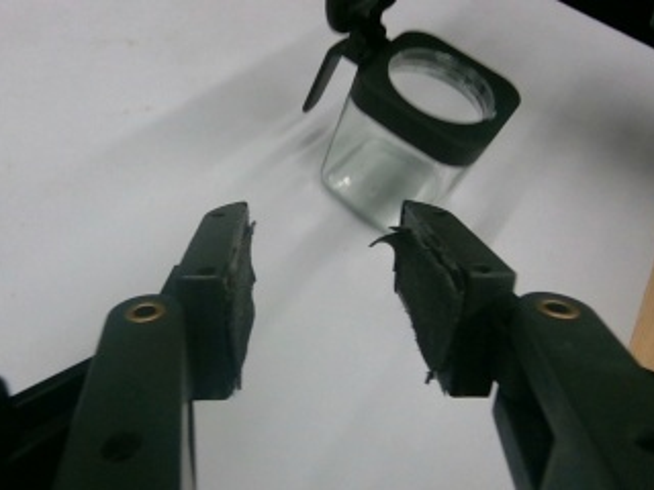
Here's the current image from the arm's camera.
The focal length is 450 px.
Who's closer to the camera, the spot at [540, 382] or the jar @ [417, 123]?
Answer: The spot at [540, 382].
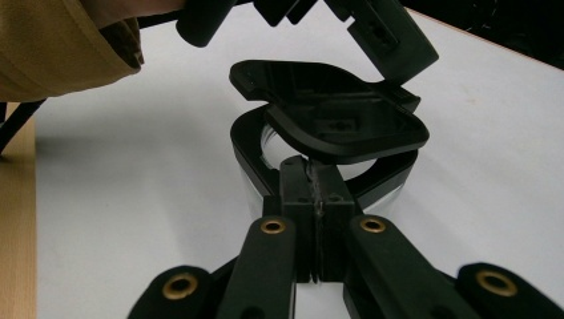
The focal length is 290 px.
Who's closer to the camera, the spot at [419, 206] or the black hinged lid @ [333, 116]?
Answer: The black hinged lid @ [333, 116].
